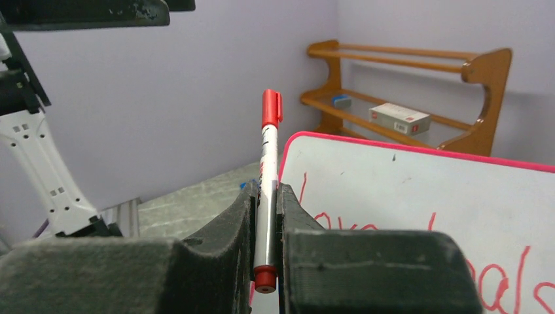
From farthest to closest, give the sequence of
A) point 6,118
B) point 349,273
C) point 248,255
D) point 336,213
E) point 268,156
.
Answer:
point 6,118
point 336,213
point 268,156
point 248,255
point 349,273

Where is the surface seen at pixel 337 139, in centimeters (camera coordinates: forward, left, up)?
(35.0, -6.7, 2.0)

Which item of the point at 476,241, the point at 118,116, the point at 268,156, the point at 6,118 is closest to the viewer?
the point at 268,156

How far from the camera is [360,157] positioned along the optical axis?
1.086 feet

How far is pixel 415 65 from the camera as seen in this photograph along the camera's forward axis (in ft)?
1.697

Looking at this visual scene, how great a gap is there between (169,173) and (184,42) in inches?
13.98

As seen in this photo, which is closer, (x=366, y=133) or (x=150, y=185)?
(x=150, y=185)

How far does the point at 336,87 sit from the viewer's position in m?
0.908

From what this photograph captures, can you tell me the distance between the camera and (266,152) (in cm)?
16.4

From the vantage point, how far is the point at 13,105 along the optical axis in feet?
1.317

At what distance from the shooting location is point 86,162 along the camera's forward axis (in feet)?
2.287

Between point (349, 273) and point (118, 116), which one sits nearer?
point (349, 273)

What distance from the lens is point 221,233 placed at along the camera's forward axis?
86 mm

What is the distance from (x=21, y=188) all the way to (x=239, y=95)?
568 mm

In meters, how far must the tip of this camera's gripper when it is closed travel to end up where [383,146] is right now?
0.209

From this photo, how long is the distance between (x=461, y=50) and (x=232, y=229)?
2.154 ft

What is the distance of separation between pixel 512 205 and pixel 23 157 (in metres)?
0.601

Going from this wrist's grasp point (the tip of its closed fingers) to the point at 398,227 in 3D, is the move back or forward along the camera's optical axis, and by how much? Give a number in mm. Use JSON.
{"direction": "forward", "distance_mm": 146}

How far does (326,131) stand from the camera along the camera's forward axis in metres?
0.955

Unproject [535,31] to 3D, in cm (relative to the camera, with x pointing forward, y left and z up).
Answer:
(46.0, -41.3, 20.4)

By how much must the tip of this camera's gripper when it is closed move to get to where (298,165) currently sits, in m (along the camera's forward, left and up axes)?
(0.225, -0.027, 0.006)

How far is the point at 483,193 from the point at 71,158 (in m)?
0.814

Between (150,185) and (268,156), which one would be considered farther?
(150,185)

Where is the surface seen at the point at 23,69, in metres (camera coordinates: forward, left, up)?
(0.406, 0.373, 0.125)

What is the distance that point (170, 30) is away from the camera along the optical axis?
0.674 metres

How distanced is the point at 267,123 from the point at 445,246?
0.156 metres

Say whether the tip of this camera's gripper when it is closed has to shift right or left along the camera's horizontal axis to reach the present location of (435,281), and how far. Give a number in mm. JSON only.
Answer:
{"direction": "right", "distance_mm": 22}
